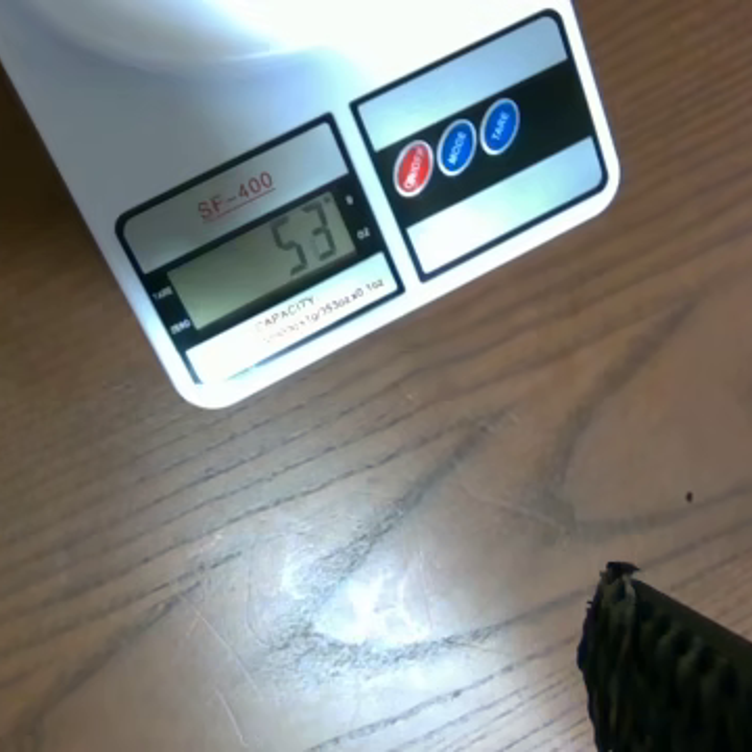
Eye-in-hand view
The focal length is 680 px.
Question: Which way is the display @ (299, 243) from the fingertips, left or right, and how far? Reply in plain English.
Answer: 0.7 centimeters to the right or so.

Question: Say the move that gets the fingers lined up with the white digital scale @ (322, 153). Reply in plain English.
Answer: 1.3 centimeters to the right and 4.5 centimeters up, then it's aligned.

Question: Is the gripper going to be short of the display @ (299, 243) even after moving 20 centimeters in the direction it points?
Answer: no

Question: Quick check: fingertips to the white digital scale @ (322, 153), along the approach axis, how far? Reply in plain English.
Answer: 12.5 centimeters from the fingertips.

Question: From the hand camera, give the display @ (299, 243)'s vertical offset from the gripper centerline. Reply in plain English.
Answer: That's 2.2 centimeters up, gripper frame.

